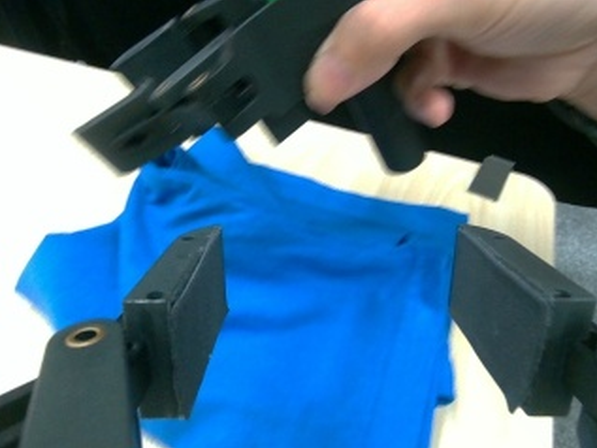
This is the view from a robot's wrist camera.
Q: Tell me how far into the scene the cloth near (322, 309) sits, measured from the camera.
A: around 215 mm
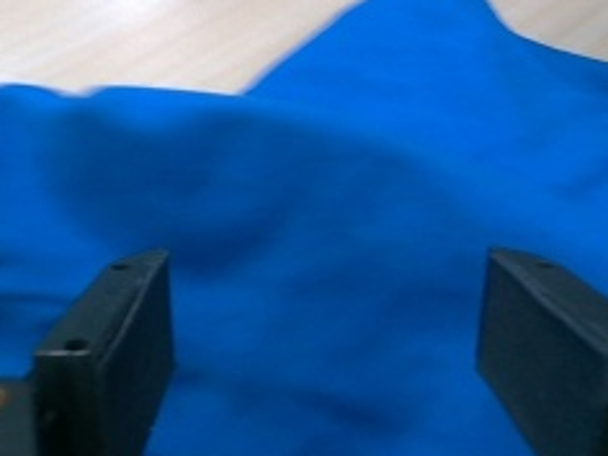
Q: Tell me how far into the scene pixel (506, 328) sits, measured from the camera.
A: around 91 mm
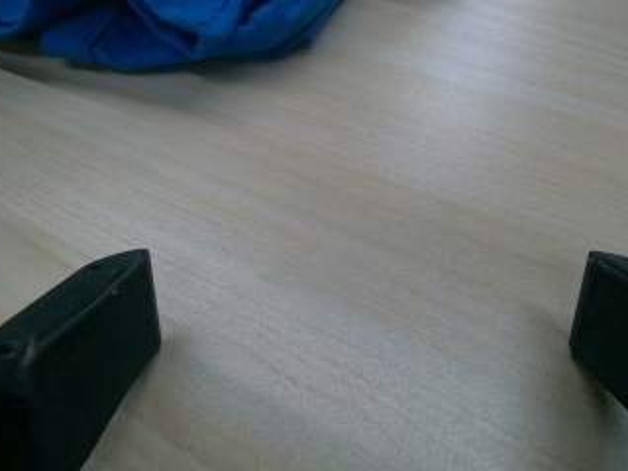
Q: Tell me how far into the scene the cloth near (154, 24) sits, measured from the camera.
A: around 142 mm
